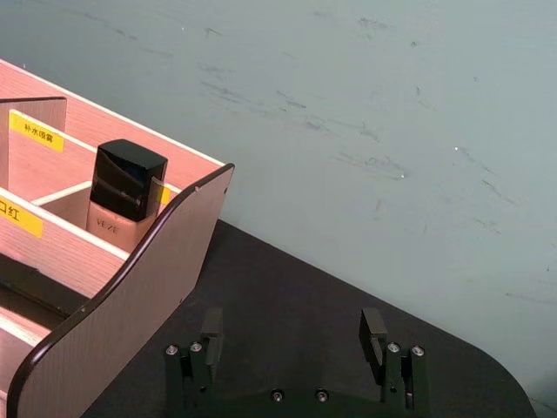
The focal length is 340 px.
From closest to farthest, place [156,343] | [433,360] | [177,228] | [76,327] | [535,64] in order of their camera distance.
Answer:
[76,327], [177,228], [156,343], [535,64], [433,360]

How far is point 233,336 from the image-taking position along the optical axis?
1.002ft

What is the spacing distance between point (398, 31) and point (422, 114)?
0.090m

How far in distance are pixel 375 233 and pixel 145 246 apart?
0.315 meters

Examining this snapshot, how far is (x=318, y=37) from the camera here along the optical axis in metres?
0.377

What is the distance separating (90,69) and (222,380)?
1.465 feet

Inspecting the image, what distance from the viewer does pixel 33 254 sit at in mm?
213

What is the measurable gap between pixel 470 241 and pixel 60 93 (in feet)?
1.503

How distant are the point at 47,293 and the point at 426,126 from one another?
1.235 feet

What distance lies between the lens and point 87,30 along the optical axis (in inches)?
17.92

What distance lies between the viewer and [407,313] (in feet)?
1.447

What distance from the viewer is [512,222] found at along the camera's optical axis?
38.4 centimetres

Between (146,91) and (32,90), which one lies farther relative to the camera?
(146,91)

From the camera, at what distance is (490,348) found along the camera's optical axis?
0.443m

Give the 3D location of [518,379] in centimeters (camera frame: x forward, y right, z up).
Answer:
(44.6, 31.8, -22.4)

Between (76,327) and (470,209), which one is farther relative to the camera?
(470,209)

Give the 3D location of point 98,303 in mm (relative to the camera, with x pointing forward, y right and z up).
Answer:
(169, -88, -47)

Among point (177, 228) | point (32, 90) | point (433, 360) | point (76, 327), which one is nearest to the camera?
point (76, 327)

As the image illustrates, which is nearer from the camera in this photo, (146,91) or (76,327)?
(76,327)

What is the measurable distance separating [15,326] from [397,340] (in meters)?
0.359

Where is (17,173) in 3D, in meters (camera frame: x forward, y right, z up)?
(0.277, -0.211, 0.029)

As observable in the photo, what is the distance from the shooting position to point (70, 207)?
243 mm

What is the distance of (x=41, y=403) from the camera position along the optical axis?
0.520 feet
